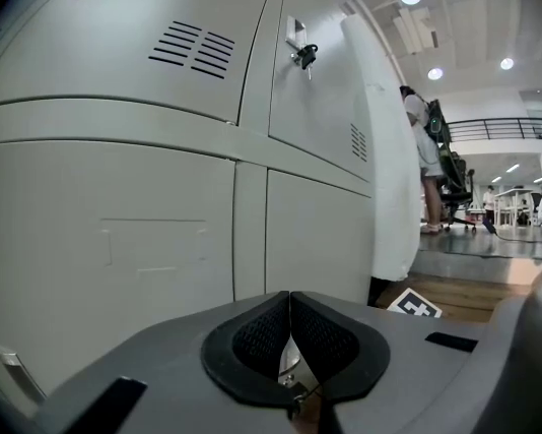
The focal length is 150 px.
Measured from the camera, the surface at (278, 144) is 140 mm away.
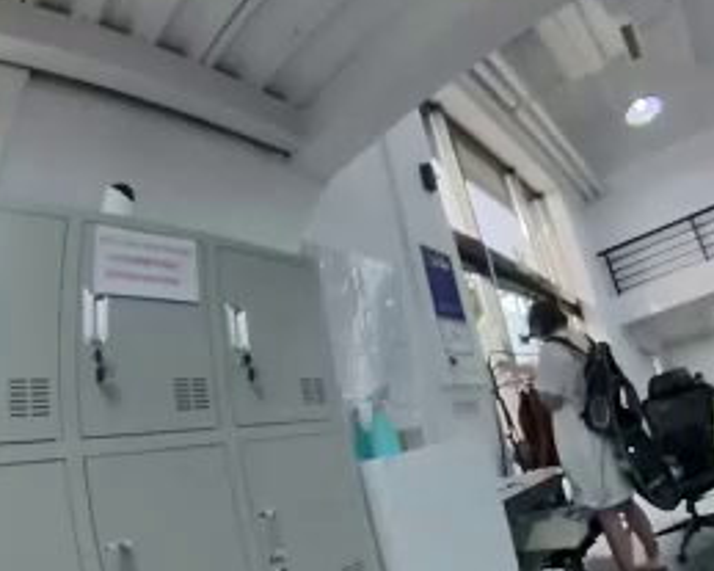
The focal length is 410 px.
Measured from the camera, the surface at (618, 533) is 1505 mm away.
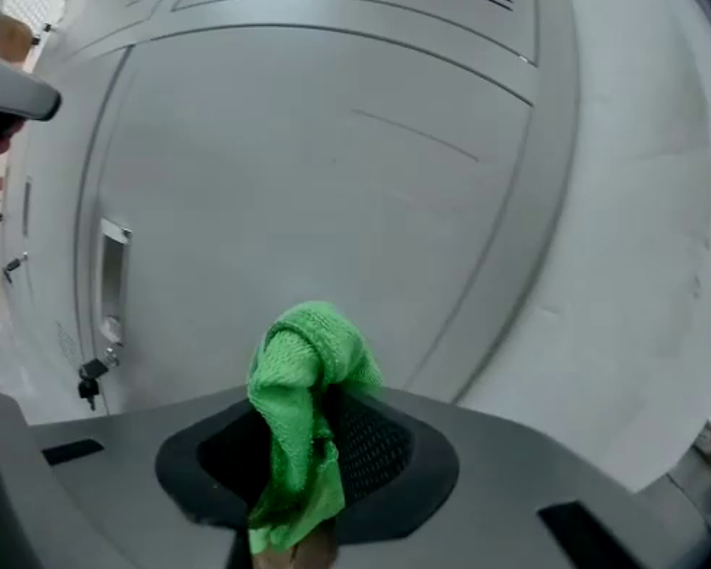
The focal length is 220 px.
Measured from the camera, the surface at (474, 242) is 105 mm away.
